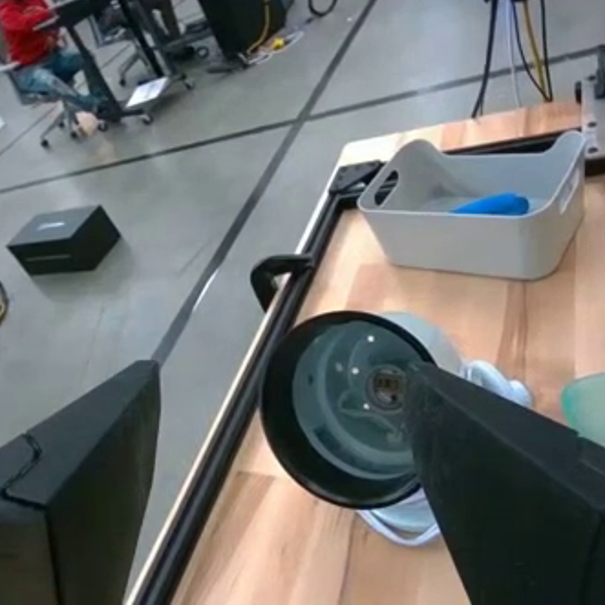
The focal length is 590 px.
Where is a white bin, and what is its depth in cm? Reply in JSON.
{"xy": [509, 247], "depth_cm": 53.3}
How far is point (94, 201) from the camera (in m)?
3.49
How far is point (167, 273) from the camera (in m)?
2.56
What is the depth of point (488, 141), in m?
0.75
